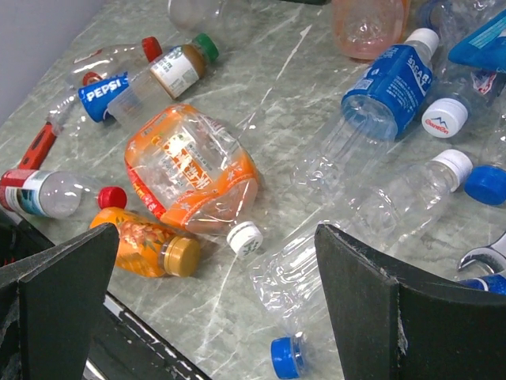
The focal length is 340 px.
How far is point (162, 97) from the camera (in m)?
0.480
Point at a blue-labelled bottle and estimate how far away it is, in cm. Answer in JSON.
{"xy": [352, 142], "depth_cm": 36.2}
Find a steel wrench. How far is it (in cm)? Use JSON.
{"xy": [496, 255], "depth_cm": 26.5}
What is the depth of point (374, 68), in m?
0.324
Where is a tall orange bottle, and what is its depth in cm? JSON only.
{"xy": [368, 20], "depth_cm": 34.8}
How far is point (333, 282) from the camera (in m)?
0.124
